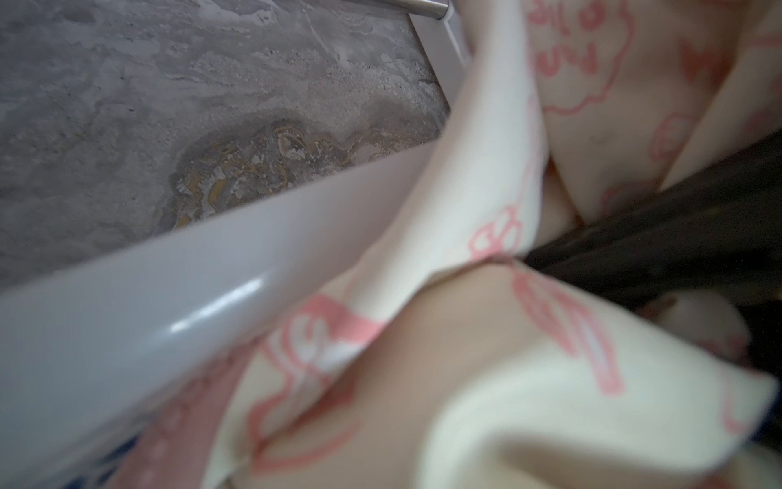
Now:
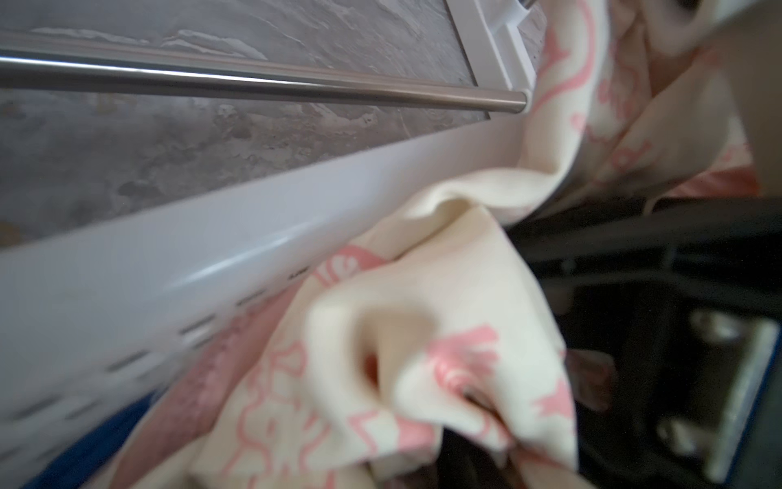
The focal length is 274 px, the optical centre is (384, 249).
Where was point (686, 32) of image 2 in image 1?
moved
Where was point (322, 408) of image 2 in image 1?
moved
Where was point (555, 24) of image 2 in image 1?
moved
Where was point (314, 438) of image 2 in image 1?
moved
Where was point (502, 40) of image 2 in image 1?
out of view
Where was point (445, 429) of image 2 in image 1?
moved
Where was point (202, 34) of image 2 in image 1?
out of view
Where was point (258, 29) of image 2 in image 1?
out of view
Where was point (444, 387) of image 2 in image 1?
moved
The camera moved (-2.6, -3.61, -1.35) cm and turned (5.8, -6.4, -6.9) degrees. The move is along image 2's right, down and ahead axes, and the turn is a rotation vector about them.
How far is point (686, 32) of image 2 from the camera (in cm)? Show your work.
Match in image 1: it moved, so can't triangulate
Estimated depth ≈ 6.0 cm
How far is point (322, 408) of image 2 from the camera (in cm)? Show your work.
Match in image 1: it moved, so can't triangulate
Estimated depth ≈ 5.8 cm
